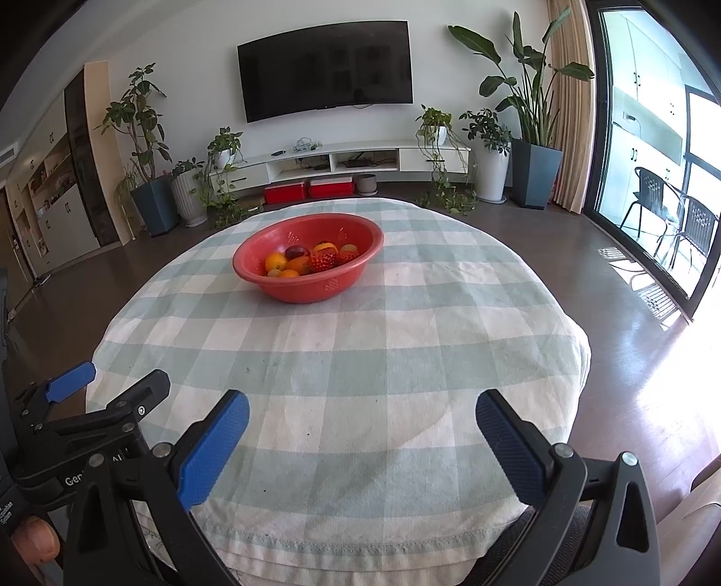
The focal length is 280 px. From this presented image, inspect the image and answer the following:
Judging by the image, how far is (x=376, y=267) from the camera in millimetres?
384

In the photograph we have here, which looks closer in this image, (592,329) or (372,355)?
(372,355)

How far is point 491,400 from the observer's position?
0.095 meters

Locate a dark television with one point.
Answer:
(325, 67)

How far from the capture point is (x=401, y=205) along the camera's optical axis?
576mm

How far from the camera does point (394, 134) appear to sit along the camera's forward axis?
6.278 feet

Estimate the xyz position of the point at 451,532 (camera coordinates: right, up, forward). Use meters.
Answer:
(0.060, -0.146, 0.134)

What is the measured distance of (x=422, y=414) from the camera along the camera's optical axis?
213mm

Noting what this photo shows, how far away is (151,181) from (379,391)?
2628mm

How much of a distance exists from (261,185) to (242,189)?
168mm

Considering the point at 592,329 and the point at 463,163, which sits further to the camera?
the point at 463,163

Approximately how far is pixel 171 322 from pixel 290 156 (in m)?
1.903

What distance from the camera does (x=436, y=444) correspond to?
191 millimetres

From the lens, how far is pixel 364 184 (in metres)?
2.014

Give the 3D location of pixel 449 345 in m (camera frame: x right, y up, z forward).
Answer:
(0.089, -0.032, 0.267)

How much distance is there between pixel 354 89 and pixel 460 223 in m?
1.929

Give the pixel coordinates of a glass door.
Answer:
(653, 157)

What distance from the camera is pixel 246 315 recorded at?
32.8 cm
